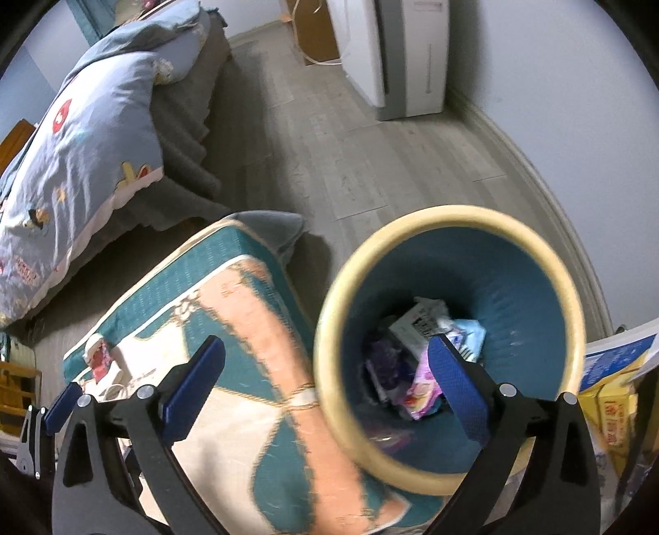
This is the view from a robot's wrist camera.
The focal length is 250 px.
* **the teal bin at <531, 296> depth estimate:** 212 millimeters
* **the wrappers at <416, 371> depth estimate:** 321 millimeters
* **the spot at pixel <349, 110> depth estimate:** 706 millimeters
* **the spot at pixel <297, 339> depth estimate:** 243 millimeters
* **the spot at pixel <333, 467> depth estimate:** 172 millimeters
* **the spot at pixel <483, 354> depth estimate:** 333 millimeters
